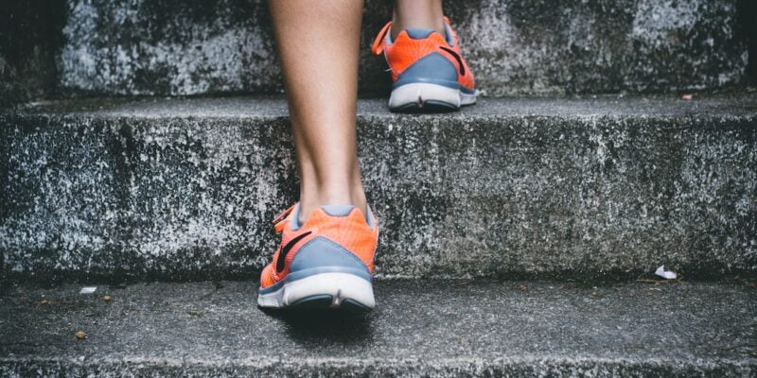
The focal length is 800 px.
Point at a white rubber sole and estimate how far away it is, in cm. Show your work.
Position in the image: (323, 293)
Opposite edges: (257, 296), (372, 290)
Apparent size = √((372 − 257)² + (296 − 290)²) = 115 px
Actual size ≈ 9.6 cm
Distance = focal length × actual size / apparent size = 800 × 9.6 / 115 = 66.8 cm
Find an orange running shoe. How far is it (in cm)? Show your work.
Position in the image: (322, 260)
Opposite edges: (257, 301), (377, 225)
Apparent size = √((377 − 257)² + (301 − 225)²) = 142 px
Actual size ≈ 12.2 cm
Distance = focal length × actual size / apparent size = 800 × 12.2 / 142 = 68.7 cm
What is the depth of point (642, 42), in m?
0.97
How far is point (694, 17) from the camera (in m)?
0.97
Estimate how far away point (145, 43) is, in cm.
97.4
